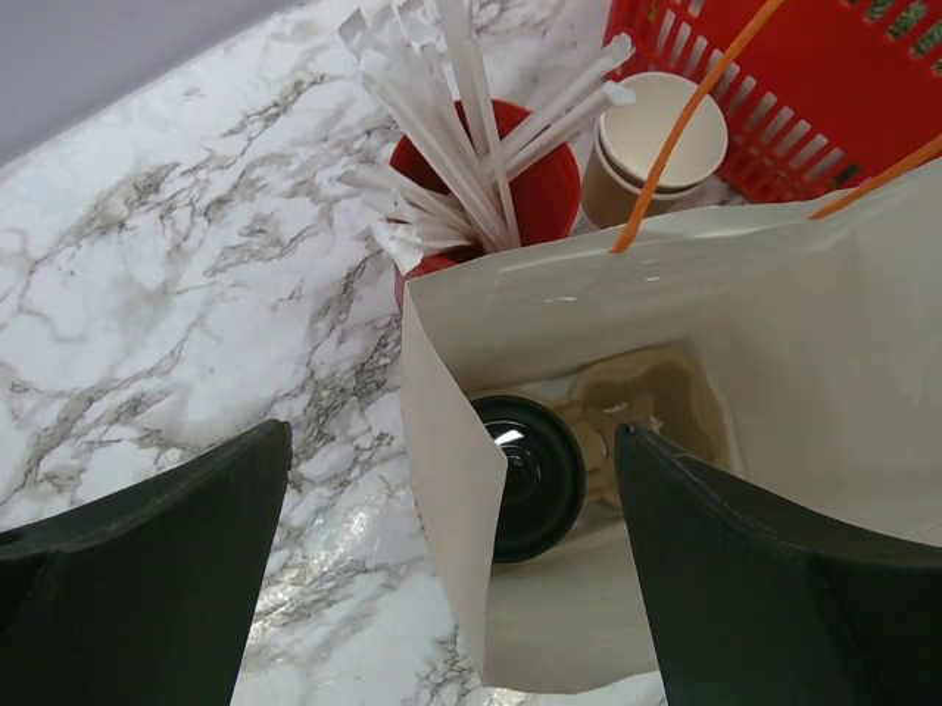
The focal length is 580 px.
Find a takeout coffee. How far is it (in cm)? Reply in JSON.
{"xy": [537, 471], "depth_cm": 30.0}
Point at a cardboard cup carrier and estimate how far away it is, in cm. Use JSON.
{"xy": [648, 405], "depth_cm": 41.6}
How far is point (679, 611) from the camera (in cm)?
10.3
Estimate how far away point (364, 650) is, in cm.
38.3
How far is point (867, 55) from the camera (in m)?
0.327
